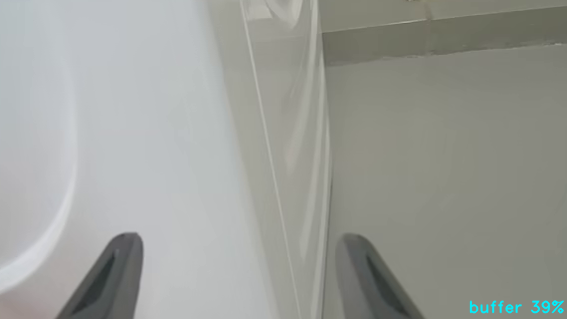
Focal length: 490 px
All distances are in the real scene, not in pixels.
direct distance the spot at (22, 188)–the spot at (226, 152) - 13.9 centimeters
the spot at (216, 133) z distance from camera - 20.3 centimeters
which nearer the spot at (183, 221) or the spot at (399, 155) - The spot at (183, 221)
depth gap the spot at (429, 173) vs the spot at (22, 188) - 38.4 centimeters
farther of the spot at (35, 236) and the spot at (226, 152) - The spot at (35, 236)
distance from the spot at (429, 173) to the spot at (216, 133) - 49.6 centimeters
